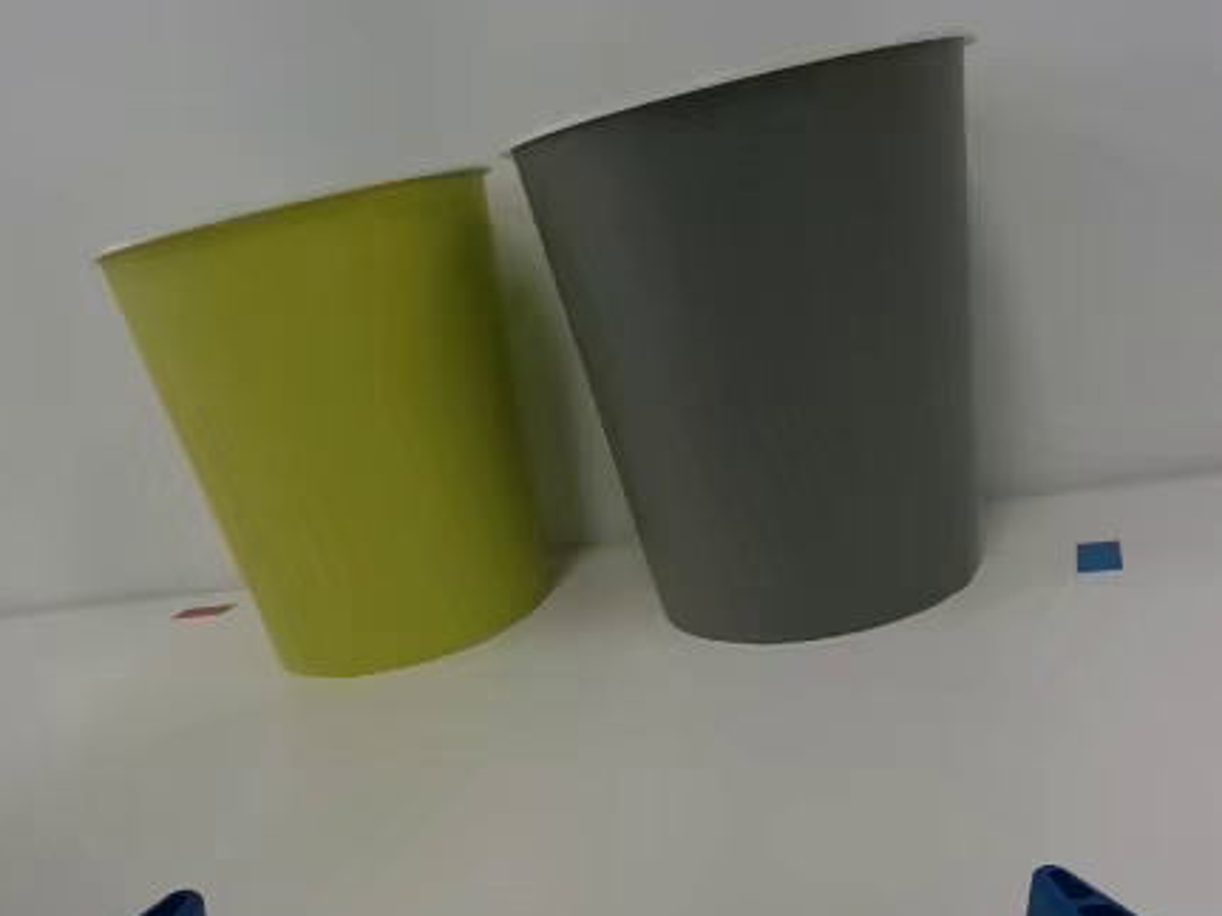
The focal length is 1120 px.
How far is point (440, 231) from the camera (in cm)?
52.3
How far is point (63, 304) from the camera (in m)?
0.741
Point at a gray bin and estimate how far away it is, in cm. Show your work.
Pixel: (772, 333)
Opposite edges: (735, 80), (871, 624)
Apparent size = √((871 − 735)² + (624 − 80)²) = 561 px
Real size ≈ 22.8 cm
Depth = focal length × real size / apparent size = 1120 × 22.8 / 561 = 45.5 cm
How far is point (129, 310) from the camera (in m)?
0.529
